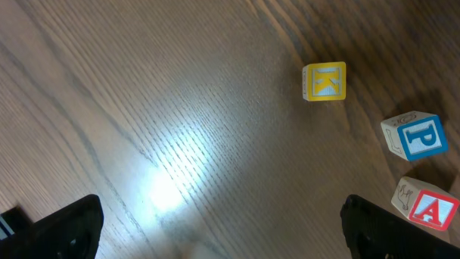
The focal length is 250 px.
1. vertical offset of the yellow cube at (322, 74) from the tool axis in the tool frame (cm)?
up 2.0 cm
2. Relative to my gripper, is the blue-faced cube at (411, 129) on the left or the right?
right
3. What is the separation between the fingertips and the wooden cube at (424, 202) (cm)?
approx. 19.8 cm
4. Q: lateral offset of the yellow cube at (322, 74) from the end effector's fingertips. (Unit: cm)
right 8.4 cm
5. How far ahead along the tool axis is the yellow cube at (322, 74) from the TCP (cm)?
approx. 12.5 cm
